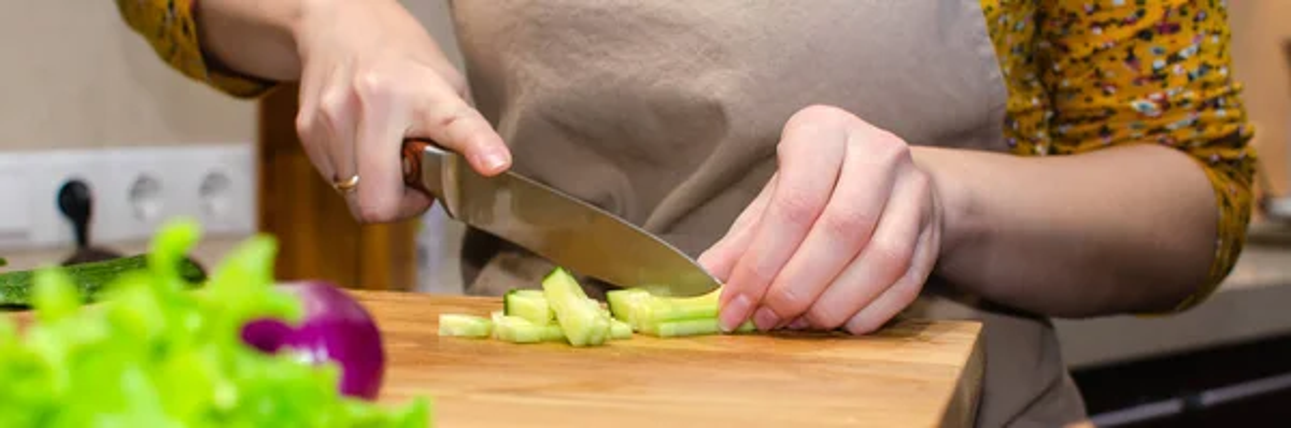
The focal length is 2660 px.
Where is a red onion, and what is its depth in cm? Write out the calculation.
Position in the image: (328, 336)
Endpoints: (252, 321), (384, 366)
Size in pixels = √((384 − 252)² + (366 − 321)²) = 139 px
Real size ≈ 5.2 cm
Distance = focal length × real size / size in pixels = 2660 × 5.2 / 139 = 99.5 cm
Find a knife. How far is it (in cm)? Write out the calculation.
Position in the image: (554, 224)
Endpoints: (403, 160), (715, 289)
Size in pixels = √((715 − 403)² + (289 − 160)²) = 338 px
Real size ≈ 17.6 cm
Distance = focal length × real size / size in pixels = 2660 × 17.6 / 338 = 138.5 cm
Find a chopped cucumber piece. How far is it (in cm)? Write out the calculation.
Position in the image: (693, 327)
Endpoints: (642, 332), (756, 327)
Size in pixels = √((756 − 642)² + (332 − 327)²) = 114 px
Real size ≈ 5.6 cm
Distance = focal length × real size / size in pixels = 2660 × 5.6 / 114 = 130.7 cm
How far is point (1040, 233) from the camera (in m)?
1.430
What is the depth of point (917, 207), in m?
1.299
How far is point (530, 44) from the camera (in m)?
1.516
